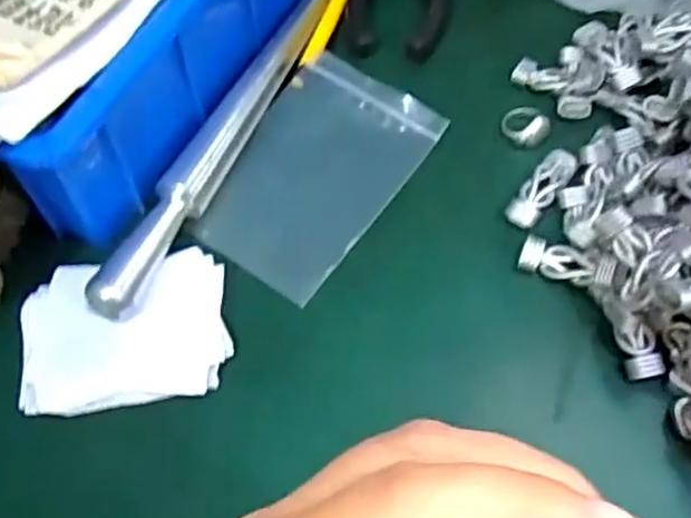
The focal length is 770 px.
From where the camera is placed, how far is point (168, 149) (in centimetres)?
34.8

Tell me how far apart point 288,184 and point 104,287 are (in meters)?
0.104

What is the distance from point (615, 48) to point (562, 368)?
16.6cm

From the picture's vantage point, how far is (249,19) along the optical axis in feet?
1.230

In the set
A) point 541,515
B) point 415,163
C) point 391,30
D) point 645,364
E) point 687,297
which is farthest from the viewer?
point 391,30

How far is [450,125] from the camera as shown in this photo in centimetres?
37.9

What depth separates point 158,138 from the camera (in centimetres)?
34.1

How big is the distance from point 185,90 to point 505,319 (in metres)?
0.175

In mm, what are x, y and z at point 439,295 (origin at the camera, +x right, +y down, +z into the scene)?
(41, 16, 334)

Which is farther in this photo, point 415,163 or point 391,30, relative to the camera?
point 391,30

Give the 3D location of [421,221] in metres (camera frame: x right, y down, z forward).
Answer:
(0.035, -0.017, 0.353)

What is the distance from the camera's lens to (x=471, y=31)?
42.0 centimetres

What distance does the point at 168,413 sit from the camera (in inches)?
12.12

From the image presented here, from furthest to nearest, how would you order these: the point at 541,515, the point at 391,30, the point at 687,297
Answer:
the point at 391,30 > the point at 687,297 > the point at 541,515

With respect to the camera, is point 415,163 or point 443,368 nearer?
point 443,368

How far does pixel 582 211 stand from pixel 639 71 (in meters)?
0.086

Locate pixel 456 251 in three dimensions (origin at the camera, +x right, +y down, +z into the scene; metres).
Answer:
(0.049, -0.004, 0.344)

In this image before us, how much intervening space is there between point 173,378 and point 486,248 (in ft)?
0.480

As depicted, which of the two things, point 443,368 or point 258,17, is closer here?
point 443,368

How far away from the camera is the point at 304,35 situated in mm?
399

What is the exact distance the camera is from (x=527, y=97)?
38.6cm

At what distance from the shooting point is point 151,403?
0.308 m

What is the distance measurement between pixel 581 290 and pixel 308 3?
0.682 feet
